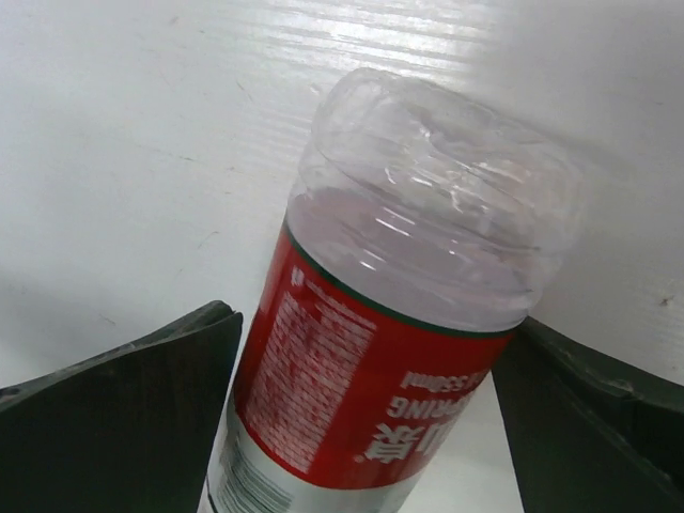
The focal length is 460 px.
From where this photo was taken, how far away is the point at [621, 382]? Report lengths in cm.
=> 8.0 centimeters
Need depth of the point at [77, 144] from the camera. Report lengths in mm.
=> 182 millimeters
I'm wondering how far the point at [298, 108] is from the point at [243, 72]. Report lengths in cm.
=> 2.2 centimeters
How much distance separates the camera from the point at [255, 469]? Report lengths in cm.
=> 10.9 centimeters
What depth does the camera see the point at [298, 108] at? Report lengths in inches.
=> 5.9 inches
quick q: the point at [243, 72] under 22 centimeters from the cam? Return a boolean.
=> true
